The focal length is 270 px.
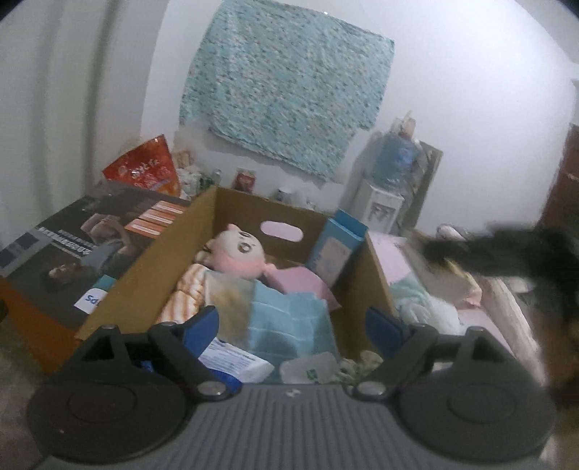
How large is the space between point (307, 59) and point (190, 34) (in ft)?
2.644

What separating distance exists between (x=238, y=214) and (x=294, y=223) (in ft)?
0.350

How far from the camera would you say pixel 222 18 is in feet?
4.360

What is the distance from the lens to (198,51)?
1426 millimetres

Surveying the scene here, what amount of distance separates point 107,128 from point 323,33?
1.498 metres

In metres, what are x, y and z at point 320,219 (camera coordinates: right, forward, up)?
(0.049, 0.499, 0.044)

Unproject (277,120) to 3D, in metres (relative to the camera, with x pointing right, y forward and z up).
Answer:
(-0.112, 1.724, 0.844)

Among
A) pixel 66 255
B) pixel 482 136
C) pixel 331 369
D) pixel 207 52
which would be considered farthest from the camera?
pixel 482 136

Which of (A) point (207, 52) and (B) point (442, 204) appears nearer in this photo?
(A) point (207, 52)

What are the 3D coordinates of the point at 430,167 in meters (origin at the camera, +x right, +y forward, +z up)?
(1.002, 1.760, 0.557)

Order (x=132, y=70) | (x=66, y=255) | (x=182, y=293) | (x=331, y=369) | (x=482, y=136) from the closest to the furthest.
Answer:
(x=331, y=369), (x=182, y=293), (x=66, y=255), (x=132, y=70), (x=482, y=136)

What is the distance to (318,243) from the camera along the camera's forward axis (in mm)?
484

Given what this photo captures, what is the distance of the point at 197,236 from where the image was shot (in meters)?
0.428

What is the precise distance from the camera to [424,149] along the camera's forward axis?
5.544ft

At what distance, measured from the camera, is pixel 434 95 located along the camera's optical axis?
1608 millimetres

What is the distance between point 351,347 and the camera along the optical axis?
35.5cm

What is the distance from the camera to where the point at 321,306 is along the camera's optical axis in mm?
392

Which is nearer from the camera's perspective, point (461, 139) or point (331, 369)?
point (331, 369)

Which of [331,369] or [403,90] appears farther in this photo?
[403,90]

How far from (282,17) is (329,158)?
1.117 m

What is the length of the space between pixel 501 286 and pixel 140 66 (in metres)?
1.749

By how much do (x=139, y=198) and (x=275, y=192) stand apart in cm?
137.7

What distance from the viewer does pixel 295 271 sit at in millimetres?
466
